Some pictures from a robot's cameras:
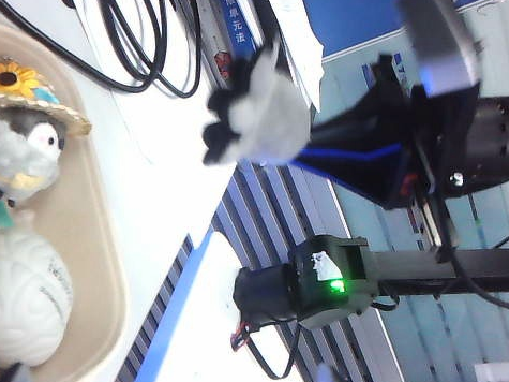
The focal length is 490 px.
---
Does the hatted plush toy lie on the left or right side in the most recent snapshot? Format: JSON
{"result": "left"}

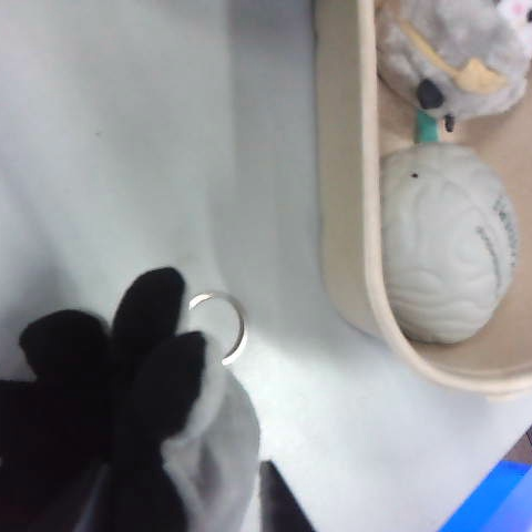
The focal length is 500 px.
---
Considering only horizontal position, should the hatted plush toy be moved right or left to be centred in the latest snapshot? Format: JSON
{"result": "right"}

